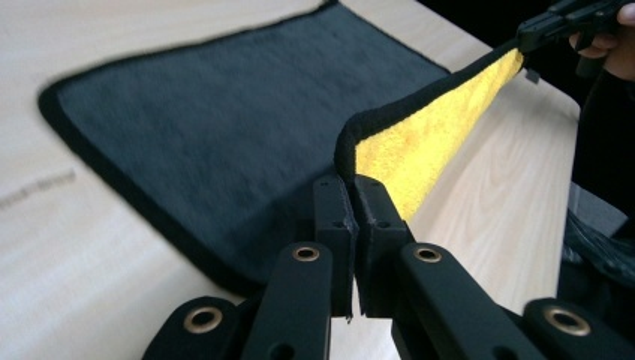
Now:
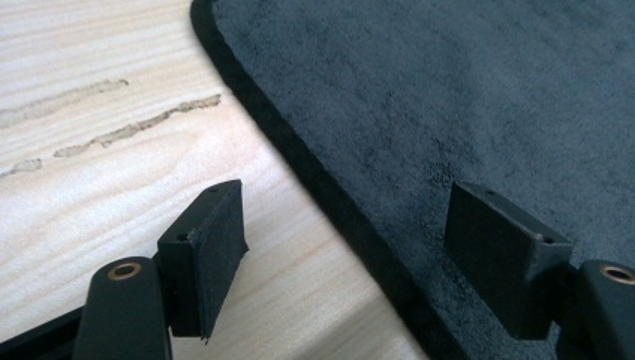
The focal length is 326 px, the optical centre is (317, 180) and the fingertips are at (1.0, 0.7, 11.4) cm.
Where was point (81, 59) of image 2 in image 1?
out of view
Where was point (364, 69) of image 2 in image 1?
[189, 133]
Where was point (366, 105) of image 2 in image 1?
[190, 159]
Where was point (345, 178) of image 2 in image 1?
[181, 215]
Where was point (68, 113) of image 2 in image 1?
out of view
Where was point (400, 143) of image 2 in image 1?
[218, 183]
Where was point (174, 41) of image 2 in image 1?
[24, 128]
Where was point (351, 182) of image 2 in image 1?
[184, 215]
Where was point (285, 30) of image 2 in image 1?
[124, 111]
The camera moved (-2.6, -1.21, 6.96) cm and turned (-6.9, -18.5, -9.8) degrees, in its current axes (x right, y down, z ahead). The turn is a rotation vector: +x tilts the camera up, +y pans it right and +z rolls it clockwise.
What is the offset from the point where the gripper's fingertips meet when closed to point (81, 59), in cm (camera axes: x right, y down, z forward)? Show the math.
Match in image 1: out of view, so can't triangulate
Depth by eye ~ 13.3 cm
Right of the camera = (x - centre x) * depth / focal length = (81 - 317) * 13.3 / 326 = -9.6 cm
Down from the camera = (y - centre y) * depth / focal length = (59 - 180) * 13.3 / 326 = -4.9 cm
From the fingertips = (right, down, depth) - fingertips = (-9.6, -4.9, 13.3) - (1.0, 0.7, 11.4) = (-10.6, -5.6, 1.9) cm
If I closed now, would that point be between the fingertips? no
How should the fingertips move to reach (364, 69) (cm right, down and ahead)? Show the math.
Match in image 1: (189, 133)
Lens distortion: small
Without the rotation = (189, 133) rotated by (6.9, 18.5, 9.8) degrees = (311, 85)
Disparity in x = 311 - 364 = -53 px
Pixels from centre = 311 - 317 = -6 px
Depth = (focal length * move right - pixels from centre * move ahead) / disparity = (326 * (-2.6) - (-6) * 6.96) / (-53) = (-847.6 - (-41.76)) / (-53) = -805.84 / (-53) = 15.2 cm
Right of the camera = (x - centre x) * depth / focal length = (364 - 317) * 15.2 / 326 = 2.2 cm
Down from the camera = (y - centre y) * depth / focal length = (69 - 180) * 15.2 / 326 = -5.2 cm
From the fingertips = (right, down, depth) - fingertips = (2.2, -5.2, 15.2) - (1.0, 0.7, 11.4) = (1.2, -5.9, 3.8) cm
If I closed now, would that point be between the fingertips? no
